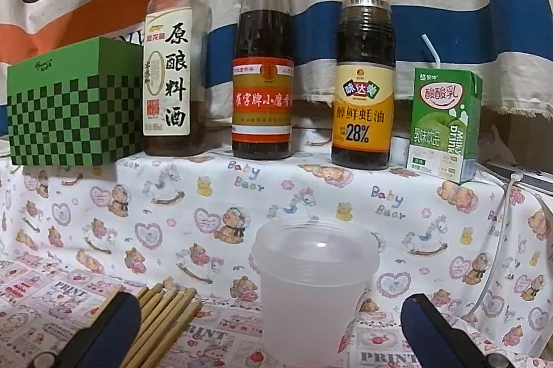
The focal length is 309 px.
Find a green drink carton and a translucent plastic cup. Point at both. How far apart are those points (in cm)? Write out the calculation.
Green drink carton: at (445, 123), depth ≈ 25.1 cm
Translucent plastic cup: at (314, 294), depth ≈ 19.4 cm
Difference in the image plane ≈ 19.2 cm
Depth difference = 25.1 - 19.4 = 5.7 cm
Total distance = √(difference in the image plane² + depth difference²) = √(19.2² + 5.7²) = 20.0 cm
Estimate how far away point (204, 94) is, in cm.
32.9
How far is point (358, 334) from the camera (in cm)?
26.8
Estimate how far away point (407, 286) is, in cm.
28.7
